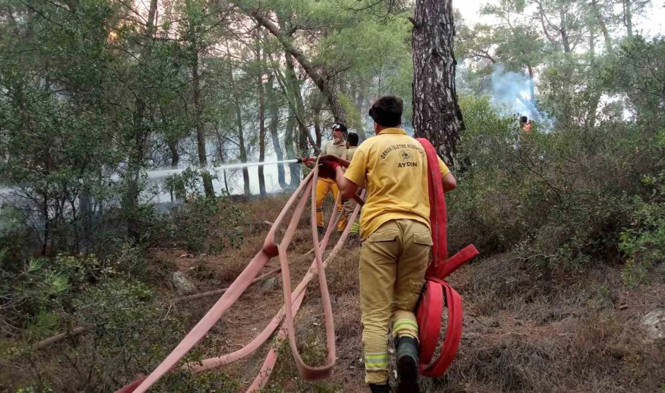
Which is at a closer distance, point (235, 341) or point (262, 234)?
point (235, 341)

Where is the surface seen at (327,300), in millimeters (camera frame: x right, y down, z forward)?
(-31, 621, 3025)

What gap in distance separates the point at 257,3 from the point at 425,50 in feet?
21.5

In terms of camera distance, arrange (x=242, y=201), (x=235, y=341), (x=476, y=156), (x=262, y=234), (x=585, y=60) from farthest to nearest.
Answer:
(x=585, y=60), (x=242, y=201), (x=262, y=234), (x=476, y=156), (x=235, y=341)

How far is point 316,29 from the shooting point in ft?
46.5

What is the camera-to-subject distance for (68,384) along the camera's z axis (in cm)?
347

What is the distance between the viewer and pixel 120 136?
6.35 metres

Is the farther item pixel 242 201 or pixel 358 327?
pixel 242 201

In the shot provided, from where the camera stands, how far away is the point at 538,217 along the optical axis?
5.35 m

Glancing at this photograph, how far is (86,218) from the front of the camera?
20.0 ft

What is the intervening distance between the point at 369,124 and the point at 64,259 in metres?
14.2

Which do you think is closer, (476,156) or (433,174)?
(433,174)

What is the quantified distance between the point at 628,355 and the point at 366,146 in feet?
7.24

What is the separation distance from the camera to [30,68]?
22.6 feet

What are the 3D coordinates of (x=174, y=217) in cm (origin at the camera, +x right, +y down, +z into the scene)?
(-211, 29, 677)

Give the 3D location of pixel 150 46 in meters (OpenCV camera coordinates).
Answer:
(-2.49, -2.04, 6.95)

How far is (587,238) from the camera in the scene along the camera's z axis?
15.9 feet

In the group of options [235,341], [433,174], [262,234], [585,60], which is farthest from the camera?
[585,60]

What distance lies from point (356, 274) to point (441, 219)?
2.56 meters

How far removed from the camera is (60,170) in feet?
18.6

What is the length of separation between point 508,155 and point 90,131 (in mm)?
4836

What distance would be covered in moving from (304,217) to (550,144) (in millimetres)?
5486

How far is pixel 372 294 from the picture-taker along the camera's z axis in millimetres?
3156
